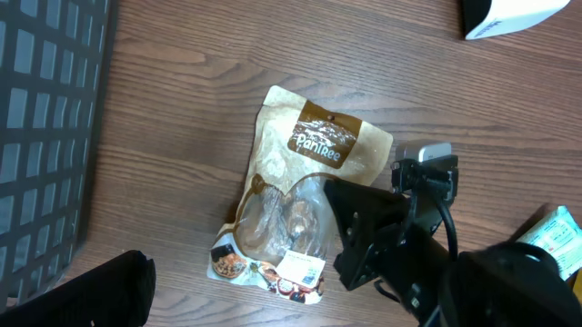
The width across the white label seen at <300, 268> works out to four centimetres.
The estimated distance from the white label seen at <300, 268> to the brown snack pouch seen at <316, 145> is fourteen centimetres.
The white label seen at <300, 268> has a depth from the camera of thirty-three centimetres.
